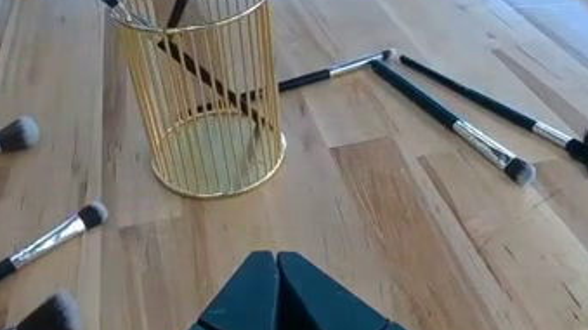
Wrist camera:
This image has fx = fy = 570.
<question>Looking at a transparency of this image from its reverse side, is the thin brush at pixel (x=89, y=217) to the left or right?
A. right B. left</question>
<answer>A</answer>
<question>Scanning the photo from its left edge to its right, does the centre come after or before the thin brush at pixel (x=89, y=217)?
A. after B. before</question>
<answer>A</answer>
